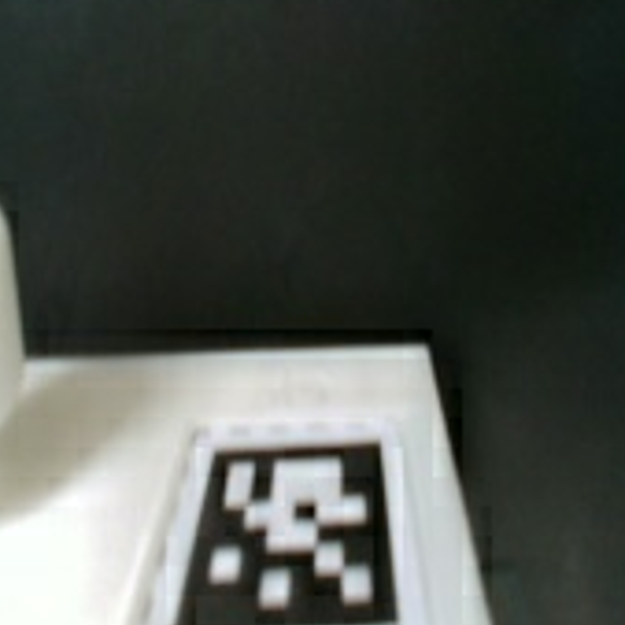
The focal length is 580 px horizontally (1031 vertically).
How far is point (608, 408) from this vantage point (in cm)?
9.3

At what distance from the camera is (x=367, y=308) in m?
0.093

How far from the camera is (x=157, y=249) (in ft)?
0.307

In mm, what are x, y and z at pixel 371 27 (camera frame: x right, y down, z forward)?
(9, -24, 86)

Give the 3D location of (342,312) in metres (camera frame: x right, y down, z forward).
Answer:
(0.005, 0.000, 0.093)

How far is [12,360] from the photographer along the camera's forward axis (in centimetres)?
7.4

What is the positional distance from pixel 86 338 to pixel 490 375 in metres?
0.065

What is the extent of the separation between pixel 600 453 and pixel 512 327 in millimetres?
20

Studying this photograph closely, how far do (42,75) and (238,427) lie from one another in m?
0.044

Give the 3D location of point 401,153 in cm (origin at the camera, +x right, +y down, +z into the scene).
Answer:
(1.4, -1.4, 8.8)

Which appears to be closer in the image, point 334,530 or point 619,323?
point 334,530

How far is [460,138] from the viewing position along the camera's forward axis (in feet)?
0.286

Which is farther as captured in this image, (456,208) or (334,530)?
(456,208)

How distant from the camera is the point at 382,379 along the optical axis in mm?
82

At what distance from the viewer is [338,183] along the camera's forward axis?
90 millimetres

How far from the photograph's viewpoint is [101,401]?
8.2 centimetres

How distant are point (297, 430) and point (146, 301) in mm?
33

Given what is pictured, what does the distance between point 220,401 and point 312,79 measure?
0.099 feet

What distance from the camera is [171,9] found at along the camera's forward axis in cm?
8.7

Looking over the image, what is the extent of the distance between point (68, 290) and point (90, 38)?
0.023 meters
